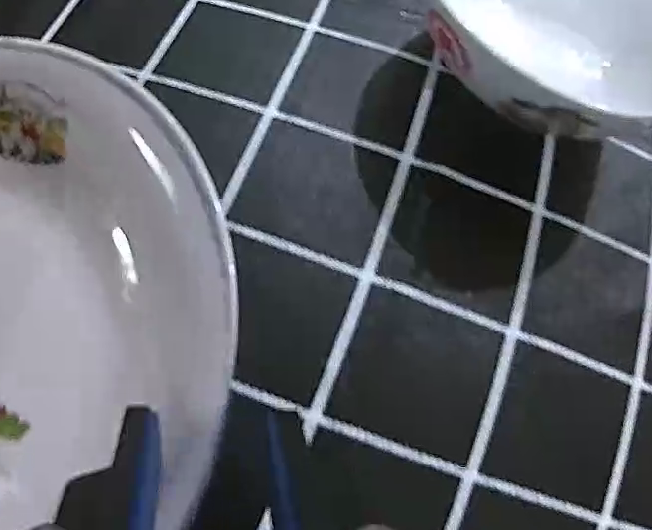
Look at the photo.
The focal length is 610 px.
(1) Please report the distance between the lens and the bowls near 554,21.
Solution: 8.7 in
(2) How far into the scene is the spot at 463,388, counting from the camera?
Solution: 6.9 in
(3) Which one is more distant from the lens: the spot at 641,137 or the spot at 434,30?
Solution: the spot at 641,137
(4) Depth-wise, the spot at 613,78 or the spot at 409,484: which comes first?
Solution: the spot at 409,484
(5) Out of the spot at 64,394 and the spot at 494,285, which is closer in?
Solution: the spot at 64,394
